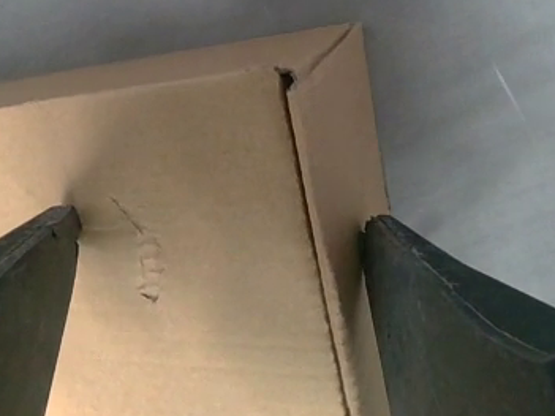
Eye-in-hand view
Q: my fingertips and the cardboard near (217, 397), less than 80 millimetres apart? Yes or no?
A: yes
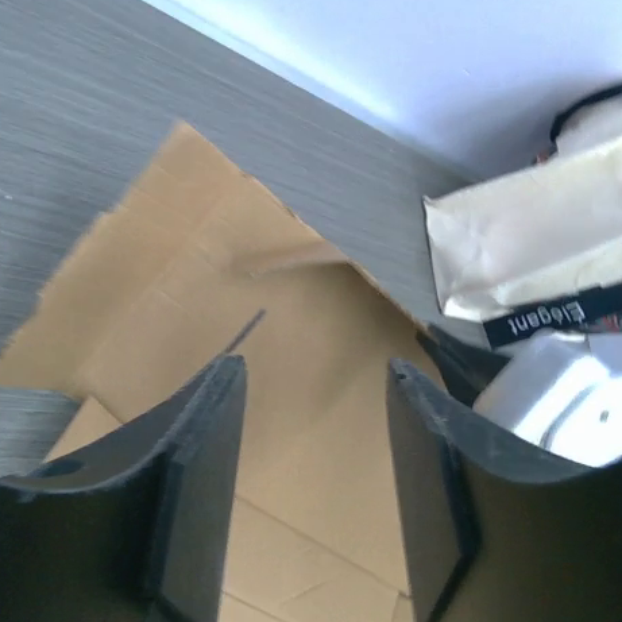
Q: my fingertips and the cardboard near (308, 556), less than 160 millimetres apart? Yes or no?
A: no
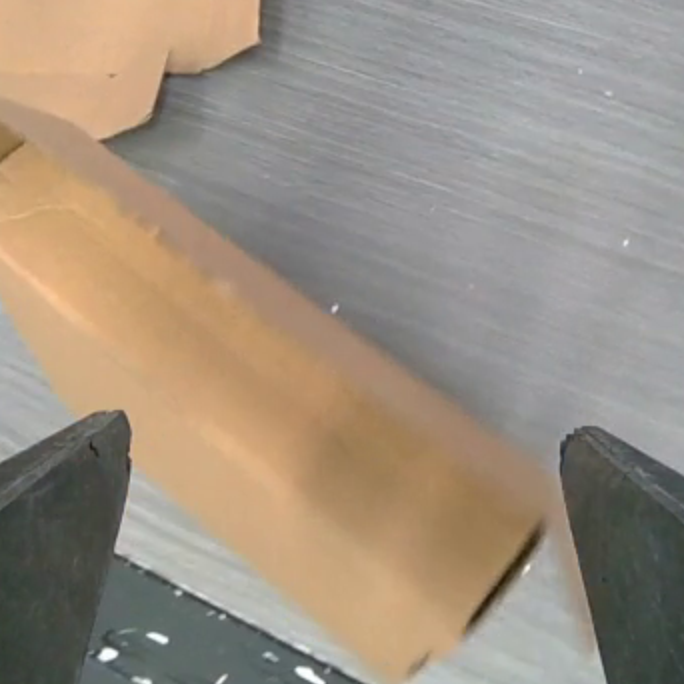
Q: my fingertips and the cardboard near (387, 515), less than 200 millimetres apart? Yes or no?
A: yes
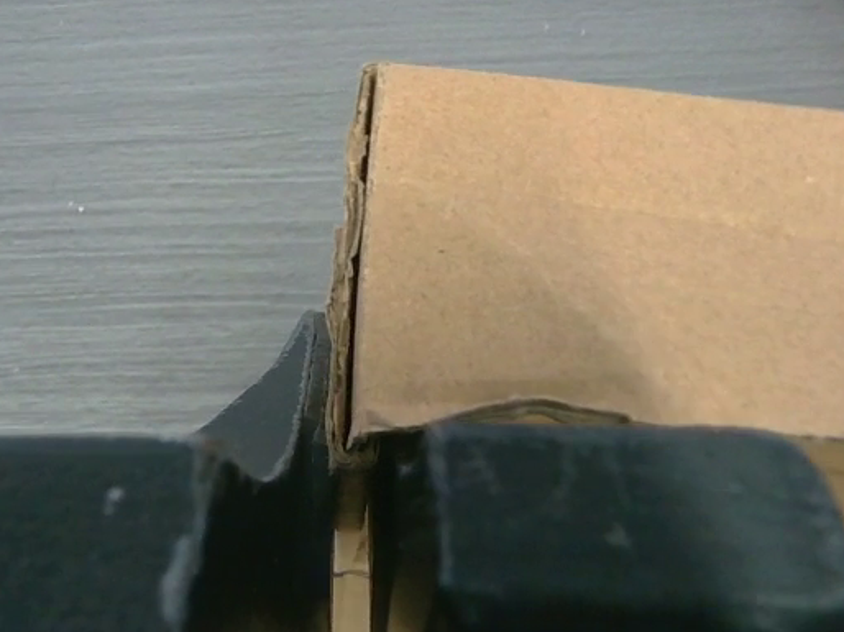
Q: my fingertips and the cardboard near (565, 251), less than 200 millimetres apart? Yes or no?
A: yes
